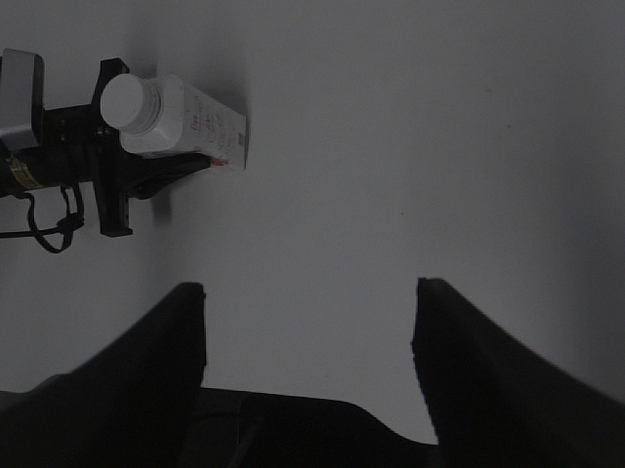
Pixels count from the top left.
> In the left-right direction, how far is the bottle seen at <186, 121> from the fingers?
86 millimetres left.
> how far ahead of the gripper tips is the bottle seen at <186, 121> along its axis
253 millimetres.
